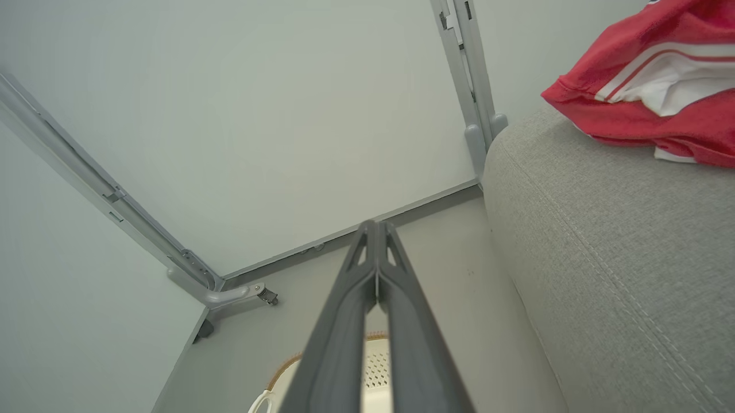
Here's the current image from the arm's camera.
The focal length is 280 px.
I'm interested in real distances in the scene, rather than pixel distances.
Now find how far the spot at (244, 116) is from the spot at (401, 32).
Straight line: 420 millimetres.

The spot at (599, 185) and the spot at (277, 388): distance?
They're about 551 millimetres apart.

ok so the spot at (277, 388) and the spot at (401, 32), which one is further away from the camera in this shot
It would be the spot at (401, 32).

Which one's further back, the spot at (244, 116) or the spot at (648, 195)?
I'd go with the spot at (244, 116).

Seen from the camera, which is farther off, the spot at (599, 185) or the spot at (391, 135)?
The spot at (391, 135) is more distant.

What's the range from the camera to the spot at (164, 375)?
693 millimetres or so.

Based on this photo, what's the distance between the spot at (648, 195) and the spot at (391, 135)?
557 millimetres or so.

